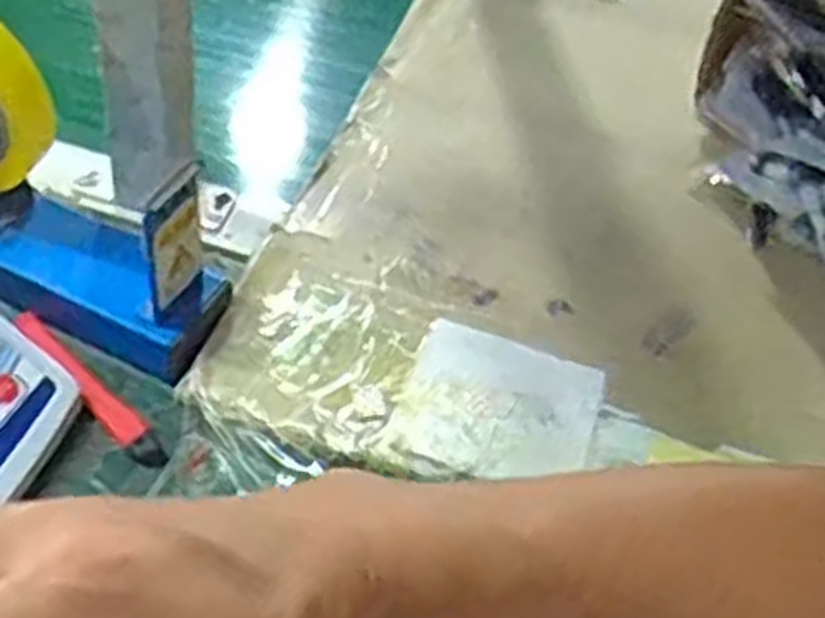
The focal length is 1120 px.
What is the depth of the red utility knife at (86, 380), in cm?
59.2
